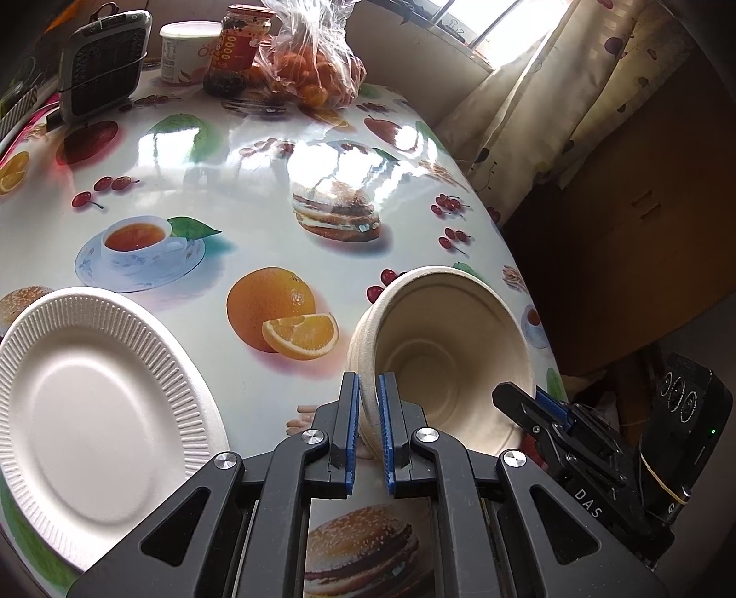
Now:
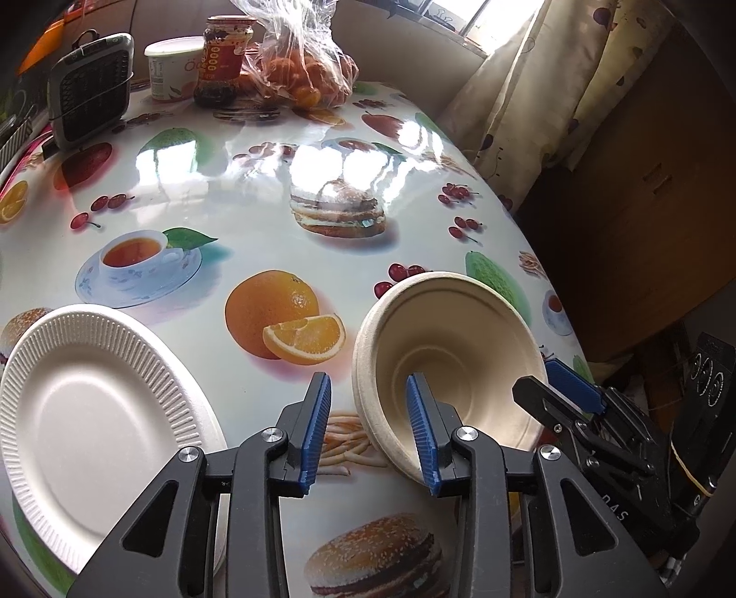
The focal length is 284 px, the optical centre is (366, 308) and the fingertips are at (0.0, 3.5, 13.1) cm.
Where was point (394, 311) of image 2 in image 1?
[395, 305]
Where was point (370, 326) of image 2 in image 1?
[372, 320]
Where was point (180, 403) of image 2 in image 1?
[184, 391]
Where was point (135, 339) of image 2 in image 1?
[141, 326]
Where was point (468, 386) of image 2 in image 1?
[457, 383]
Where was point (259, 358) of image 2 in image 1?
[258, 351]
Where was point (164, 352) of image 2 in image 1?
[169, 340]
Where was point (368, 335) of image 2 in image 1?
[370, 330]
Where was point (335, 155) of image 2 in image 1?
[331, 152]
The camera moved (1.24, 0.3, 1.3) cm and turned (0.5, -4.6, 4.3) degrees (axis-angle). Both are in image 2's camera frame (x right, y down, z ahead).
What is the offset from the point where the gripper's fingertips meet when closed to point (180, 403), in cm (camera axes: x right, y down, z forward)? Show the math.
Same point in image 1: (184, 391)
Lens distortion: too large to triangulate
Estimated depth ≈ 11.2 cm
Right of the camera ≈ -9.1 cm
Down from the camera ≈ 4.6 cm
From the fingertips = (right, down, depth) - fingertips = (-9.1, 4.6, 11.2) - (0.0, 3.5, 13.1) = (-9.1, 1.1, -1.9) cm
Is that point where the fingertips would close? no
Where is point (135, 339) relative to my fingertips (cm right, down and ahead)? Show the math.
Same point in image 1: (141, 326)
Lens distortion: too large to triangulate
Estimated depth ≈ 11.2 cm
Right of the camera ≈ -12.1 cm
Down from the camera ≈ 1.6 cm
From the fingertips = (right, down, depth) - fingertips = (-12.1, 1.6, 11.2) - (0.0, 3.5, 13.1) = (-12.1, -1.9, -1.9) cm
Is that point where the fingertips would close? no
